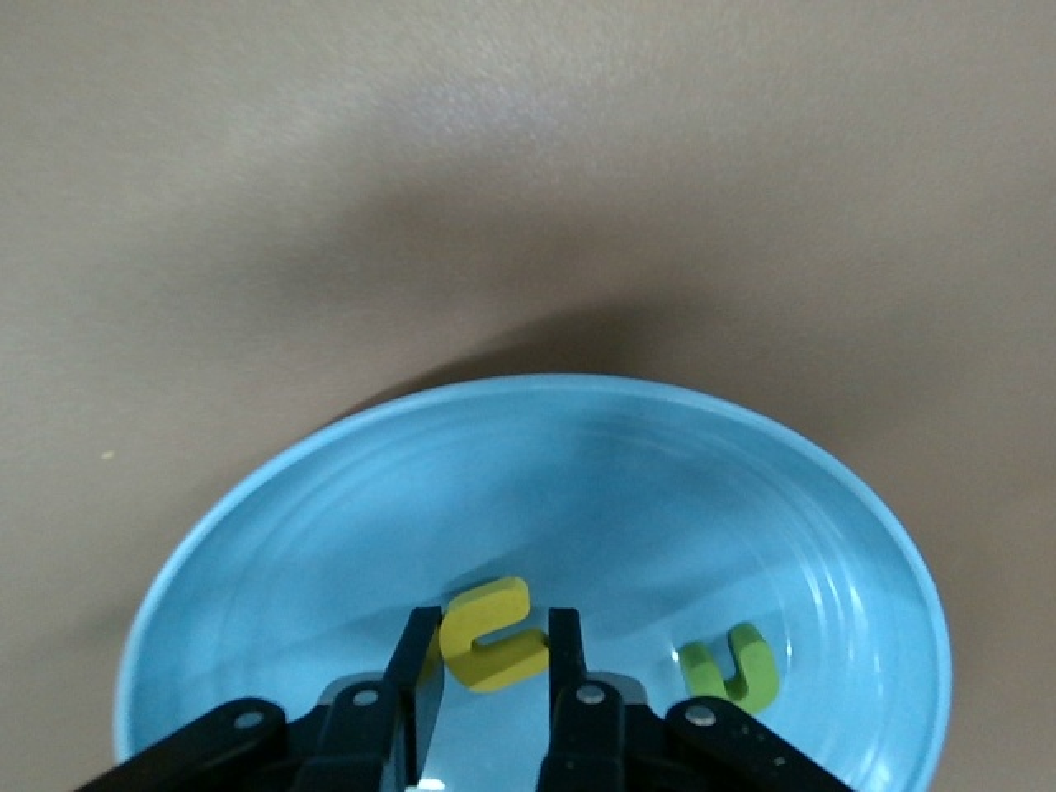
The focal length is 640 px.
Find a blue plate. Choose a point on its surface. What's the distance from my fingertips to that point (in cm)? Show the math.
Where the fingertips would meet: at (493, 645), depth ≈ 16.4 cm
Blue plate: at (650, 507), depth ≈ 15.4 cm
Forward = object depth - fingertip depth = 15.4 - 16.4 = -1.0 cm
Right of the fingertips ≈ 3.9 cm
Down from the fingertips ≈ -3.7 cm
Distance = √(forward² + right² + down²) = √((-1.0)² + 3.9² + (-3.7)²) = 5.5 cm
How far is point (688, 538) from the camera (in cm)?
15.7
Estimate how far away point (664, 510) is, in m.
0.154
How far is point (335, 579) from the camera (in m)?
0.154
